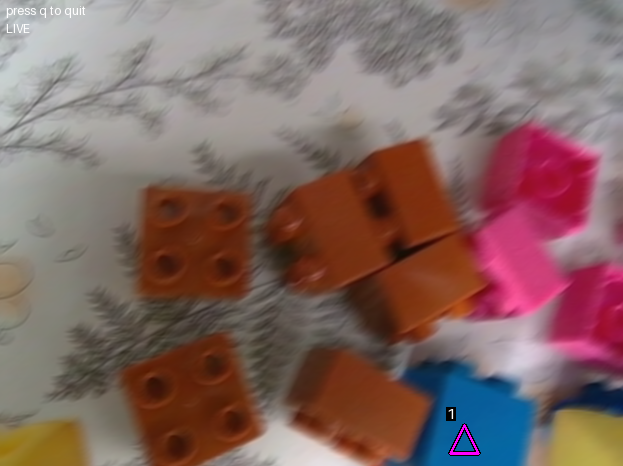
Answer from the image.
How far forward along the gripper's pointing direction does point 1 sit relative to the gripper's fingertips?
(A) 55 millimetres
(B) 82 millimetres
(A) 55 millimetres

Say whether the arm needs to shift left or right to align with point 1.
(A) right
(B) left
(A) right

